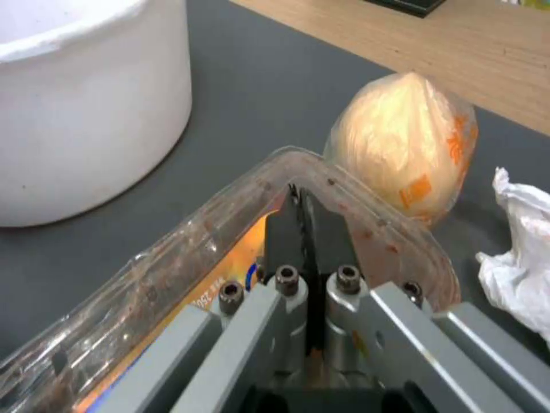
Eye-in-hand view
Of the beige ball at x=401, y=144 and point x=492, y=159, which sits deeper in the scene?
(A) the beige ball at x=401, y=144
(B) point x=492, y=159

B

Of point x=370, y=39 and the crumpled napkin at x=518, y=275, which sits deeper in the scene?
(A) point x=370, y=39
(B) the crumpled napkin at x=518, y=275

A

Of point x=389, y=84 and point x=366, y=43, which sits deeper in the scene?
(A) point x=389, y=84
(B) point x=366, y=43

B

